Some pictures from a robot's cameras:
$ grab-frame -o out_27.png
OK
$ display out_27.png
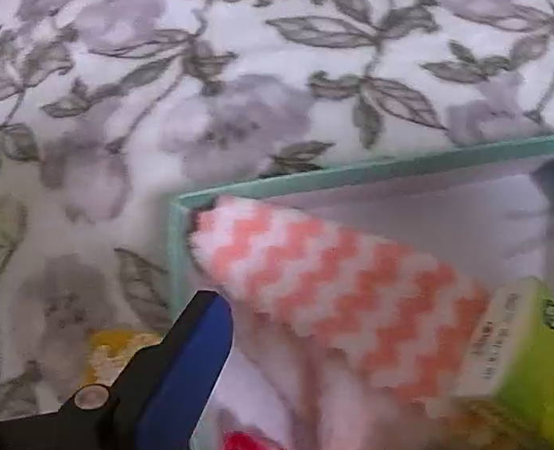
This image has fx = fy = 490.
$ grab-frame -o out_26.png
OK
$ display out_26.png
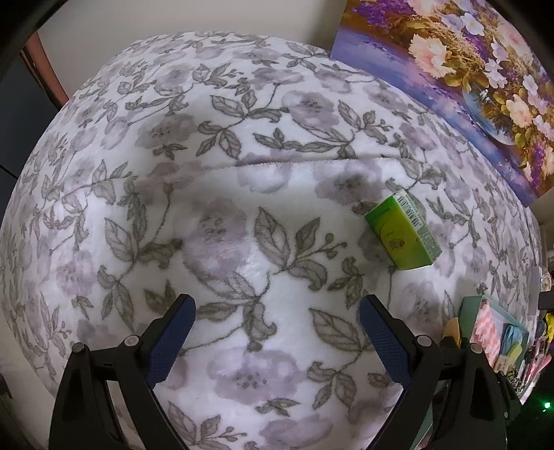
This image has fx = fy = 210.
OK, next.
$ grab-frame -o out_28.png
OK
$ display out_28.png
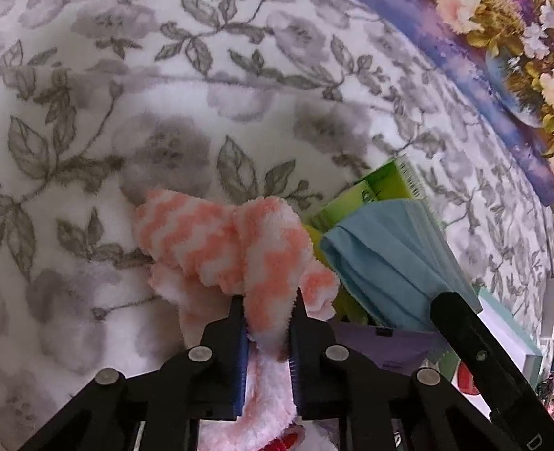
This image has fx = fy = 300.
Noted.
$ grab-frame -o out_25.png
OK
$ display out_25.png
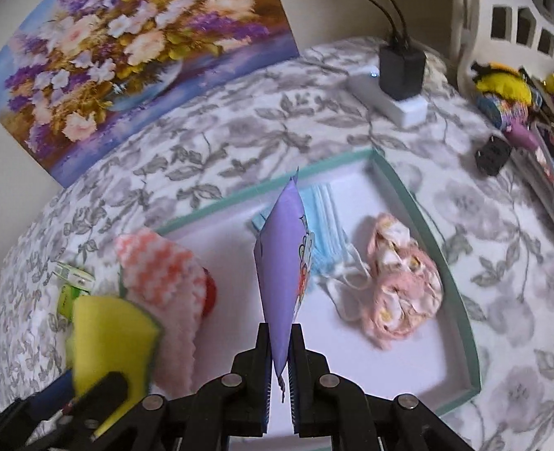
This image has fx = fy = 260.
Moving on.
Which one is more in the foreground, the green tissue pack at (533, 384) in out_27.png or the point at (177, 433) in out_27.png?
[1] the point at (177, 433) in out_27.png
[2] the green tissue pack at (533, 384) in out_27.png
1

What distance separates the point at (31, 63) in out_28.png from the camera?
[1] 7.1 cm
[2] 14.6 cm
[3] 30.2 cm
2

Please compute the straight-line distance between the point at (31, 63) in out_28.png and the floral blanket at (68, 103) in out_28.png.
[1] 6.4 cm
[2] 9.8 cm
1

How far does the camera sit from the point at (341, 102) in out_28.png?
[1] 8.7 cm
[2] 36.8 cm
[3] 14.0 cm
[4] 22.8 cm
4

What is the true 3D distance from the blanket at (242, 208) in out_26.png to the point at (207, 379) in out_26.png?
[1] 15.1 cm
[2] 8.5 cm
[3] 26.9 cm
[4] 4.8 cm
1

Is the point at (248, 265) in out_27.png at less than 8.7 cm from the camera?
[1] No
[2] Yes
1

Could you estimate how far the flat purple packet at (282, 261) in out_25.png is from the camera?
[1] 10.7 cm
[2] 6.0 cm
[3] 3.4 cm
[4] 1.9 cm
1

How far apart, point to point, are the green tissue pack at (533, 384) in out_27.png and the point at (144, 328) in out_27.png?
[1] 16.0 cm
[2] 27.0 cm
1

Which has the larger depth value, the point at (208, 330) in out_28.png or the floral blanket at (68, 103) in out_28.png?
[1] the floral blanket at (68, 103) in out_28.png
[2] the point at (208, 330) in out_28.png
1

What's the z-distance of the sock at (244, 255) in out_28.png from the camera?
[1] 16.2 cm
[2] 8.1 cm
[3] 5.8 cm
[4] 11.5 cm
4

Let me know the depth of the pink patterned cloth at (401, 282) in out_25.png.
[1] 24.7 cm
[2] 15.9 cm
2

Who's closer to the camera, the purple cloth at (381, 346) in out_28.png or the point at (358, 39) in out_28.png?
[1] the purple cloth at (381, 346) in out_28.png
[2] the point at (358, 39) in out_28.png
1

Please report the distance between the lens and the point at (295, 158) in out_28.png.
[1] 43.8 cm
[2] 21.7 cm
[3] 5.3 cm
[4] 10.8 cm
2

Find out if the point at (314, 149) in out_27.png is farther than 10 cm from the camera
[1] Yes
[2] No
1

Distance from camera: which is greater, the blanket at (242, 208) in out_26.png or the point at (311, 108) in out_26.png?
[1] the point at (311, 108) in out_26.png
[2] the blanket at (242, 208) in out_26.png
1

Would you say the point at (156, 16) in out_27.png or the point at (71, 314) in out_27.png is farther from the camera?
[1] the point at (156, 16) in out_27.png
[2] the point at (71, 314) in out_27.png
1

